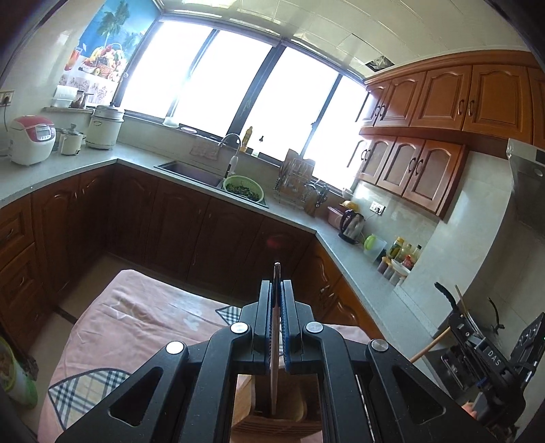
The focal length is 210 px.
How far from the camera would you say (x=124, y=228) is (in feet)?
4.023

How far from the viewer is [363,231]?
1612 mm

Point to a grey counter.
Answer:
(68, 164)

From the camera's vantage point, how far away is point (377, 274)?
1.104 meters

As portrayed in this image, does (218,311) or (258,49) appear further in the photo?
(258,49)

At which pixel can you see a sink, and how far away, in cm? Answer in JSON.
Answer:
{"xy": [191, 170], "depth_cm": 144.9}

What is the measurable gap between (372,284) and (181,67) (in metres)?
1.992

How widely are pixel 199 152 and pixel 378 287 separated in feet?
4.866

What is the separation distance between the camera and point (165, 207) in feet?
3.999

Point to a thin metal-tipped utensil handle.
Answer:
(275, 341)

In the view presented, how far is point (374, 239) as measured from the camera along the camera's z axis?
4.446ft

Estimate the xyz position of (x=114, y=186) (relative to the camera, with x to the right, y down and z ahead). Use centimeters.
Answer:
(-104.3, -31.0, 110.4)

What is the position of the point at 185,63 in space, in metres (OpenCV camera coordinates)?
(-0.704, -1.358, 1.189)

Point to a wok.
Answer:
[456, 307]

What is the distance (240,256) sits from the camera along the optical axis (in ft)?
4.661

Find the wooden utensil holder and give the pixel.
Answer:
(274, 420)

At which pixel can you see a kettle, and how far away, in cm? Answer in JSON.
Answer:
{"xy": [351, 225], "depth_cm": 154.1}

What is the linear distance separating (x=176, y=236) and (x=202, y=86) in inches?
45.89

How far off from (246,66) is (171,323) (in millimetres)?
1758

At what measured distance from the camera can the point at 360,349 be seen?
0.227ft

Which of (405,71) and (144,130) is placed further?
(144,130)

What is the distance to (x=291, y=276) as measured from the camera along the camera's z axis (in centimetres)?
151.0
